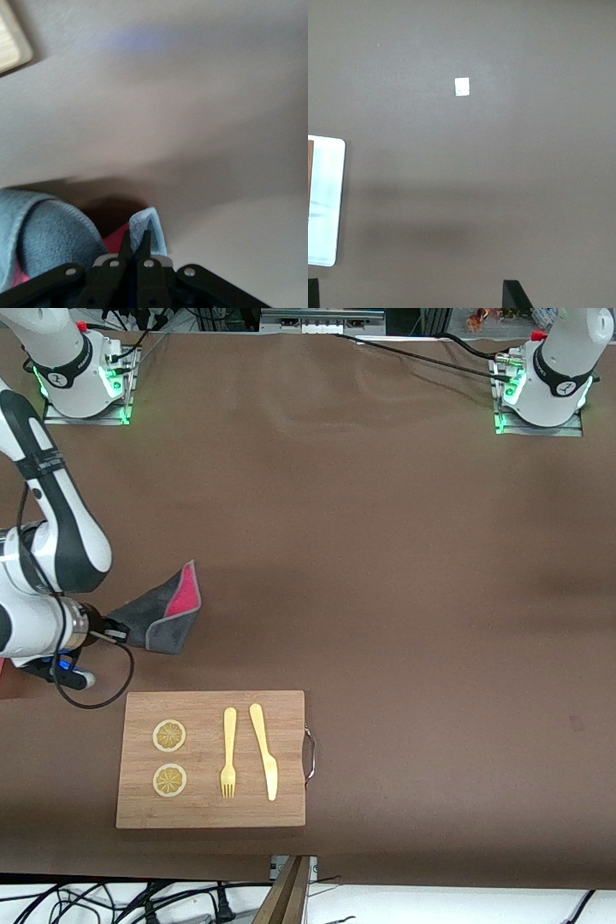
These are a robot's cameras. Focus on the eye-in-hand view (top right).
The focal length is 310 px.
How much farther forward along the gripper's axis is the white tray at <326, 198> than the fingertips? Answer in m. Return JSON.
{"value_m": 0.399}

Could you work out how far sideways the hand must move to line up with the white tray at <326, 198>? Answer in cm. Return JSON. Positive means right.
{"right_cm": -18.2}

